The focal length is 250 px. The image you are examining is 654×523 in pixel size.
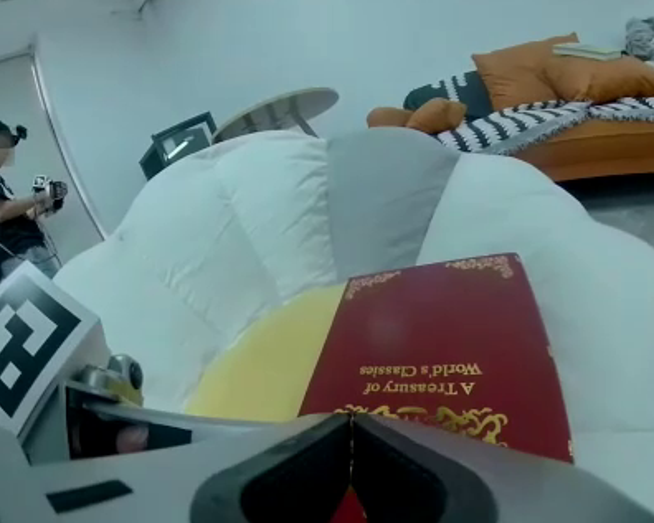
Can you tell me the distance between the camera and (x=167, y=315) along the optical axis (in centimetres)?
37.5

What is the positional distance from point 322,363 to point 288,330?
0.180 meters

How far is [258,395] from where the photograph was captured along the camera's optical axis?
26.7cm

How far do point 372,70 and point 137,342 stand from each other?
1.668 metres

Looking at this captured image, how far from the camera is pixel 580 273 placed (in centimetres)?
15.7

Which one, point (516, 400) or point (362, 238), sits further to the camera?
point (362, 238)

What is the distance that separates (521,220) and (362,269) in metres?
0.248

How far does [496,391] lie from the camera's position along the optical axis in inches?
4.45

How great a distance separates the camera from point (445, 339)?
14.7 centimetres

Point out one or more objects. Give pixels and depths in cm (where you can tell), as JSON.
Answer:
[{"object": "book", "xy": [448, 337], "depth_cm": 14.7}, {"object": "white seat", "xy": [565, 261], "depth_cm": 17.3}, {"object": "person", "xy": [0, 203]}, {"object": "orange bed", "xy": [621, 155]}]

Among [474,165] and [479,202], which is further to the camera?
[474,165]

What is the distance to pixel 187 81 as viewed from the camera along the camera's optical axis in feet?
6.018

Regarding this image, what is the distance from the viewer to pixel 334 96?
1033 millimetres

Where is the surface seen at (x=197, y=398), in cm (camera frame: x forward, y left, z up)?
(31.9, 19.6, -19.5)

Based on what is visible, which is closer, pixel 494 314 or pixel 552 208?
pixel 494 314

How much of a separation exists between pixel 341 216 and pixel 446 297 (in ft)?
0.988

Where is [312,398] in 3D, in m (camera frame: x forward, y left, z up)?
(0.160, 0.011, -0.095)

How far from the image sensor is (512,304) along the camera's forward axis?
0.142m
